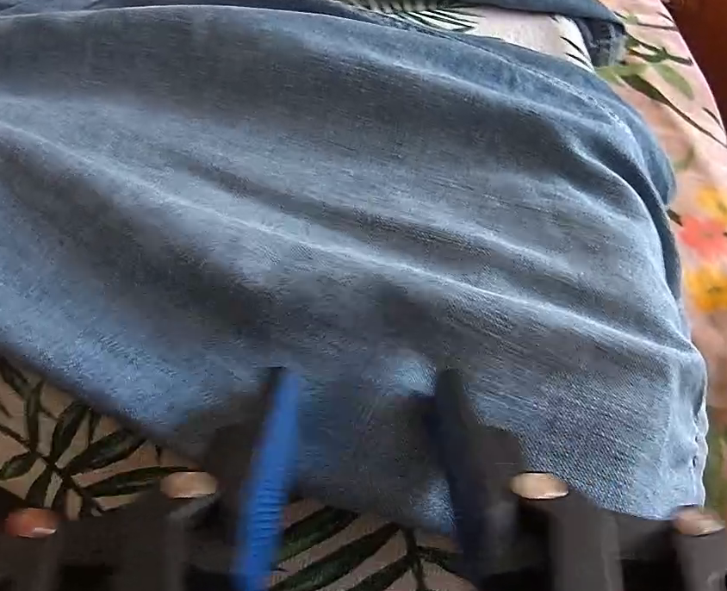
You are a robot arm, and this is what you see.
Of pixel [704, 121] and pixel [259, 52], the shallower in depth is pixel [259, 52].
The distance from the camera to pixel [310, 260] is 0.123 metres.
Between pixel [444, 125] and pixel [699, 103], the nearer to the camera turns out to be pixel [444, 125].
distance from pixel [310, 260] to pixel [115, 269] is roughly 0.046 metres
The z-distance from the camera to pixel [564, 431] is 0.108 metres.
